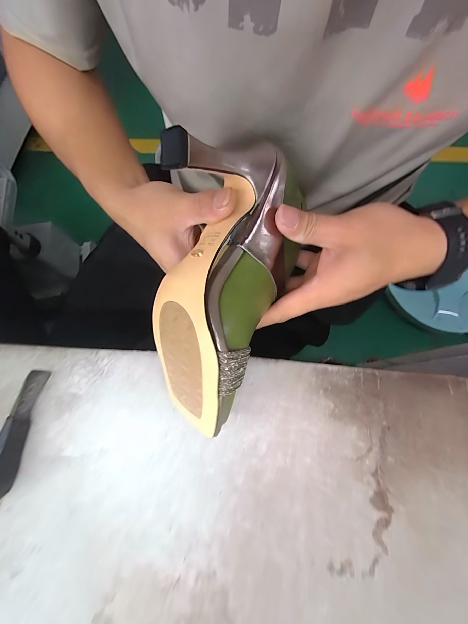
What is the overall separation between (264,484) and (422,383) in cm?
16.5

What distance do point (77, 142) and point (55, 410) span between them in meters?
0.259

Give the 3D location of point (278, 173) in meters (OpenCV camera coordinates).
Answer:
(0.033, -0.104, 0.188)

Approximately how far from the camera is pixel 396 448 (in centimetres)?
20.7

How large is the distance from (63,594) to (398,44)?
421 millimetres

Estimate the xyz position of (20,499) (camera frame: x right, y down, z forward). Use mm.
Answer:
(-176, 155, 207)

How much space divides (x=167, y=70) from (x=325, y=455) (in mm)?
330

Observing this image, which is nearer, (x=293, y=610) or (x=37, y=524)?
(x=293, y=610)

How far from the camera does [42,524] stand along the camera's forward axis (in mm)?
201

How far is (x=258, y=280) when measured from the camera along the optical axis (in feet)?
0.656

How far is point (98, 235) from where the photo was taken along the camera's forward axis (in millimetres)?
1731

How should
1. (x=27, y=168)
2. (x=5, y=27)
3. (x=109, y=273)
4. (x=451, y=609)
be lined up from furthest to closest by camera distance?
(x=27, y=168)
(x=109, y=273)
(x=5, y=27)
(x=451, y=609)

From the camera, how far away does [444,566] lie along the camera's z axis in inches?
7.22

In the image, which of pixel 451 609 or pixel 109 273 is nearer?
pixel 451 609

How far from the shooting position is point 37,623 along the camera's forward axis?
18.2 cm

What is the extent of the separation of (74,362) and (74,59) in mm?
315

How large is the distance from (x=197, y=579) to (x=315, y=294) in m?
0.234

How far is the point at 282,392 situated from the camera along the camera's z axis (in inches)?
8.96

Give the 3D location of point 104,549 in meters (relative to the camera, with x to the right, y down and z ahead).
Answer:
(-0.101, 0.184, 0.194)

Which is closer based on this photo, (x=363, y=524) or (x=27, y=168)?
(x=363, y=524)

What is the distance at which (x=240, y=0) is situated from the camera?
13.6 centimetres

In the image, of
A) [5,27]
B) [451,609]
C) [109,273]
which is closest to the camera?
[451,609]

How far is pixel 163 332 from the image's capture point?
7.75 inches
